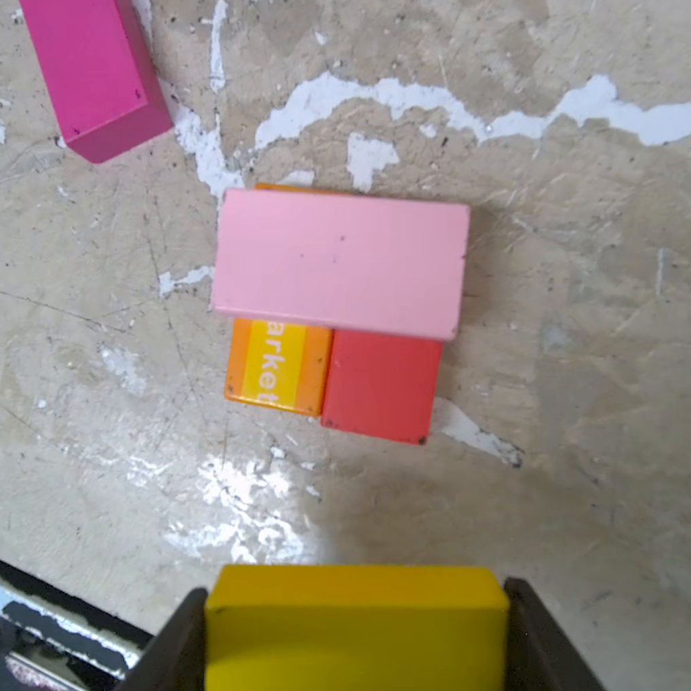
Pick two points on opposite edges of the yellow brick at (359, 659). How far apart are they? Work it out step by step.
True size ≈ 5.5 cm
Edge pixels: (207, 659), (504, 659)
Size in the image = 504 − 207 = 297 px
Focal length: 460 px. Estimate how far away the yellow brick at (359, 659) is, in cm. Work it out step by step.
Distance from the camera = focal length × true size / size in the image = 460 × 5.5 / 297 = 8.5 cm
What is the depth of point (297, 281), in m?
0.109
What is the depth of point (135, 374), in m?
0.147
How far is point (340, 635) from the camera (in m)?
0.084
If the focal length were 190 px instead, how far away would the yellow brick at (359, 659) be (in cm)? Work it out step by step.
Distance from the camera = focal length × true size / size in the image = 190 × 5.5 / 297 = 3.5 cm
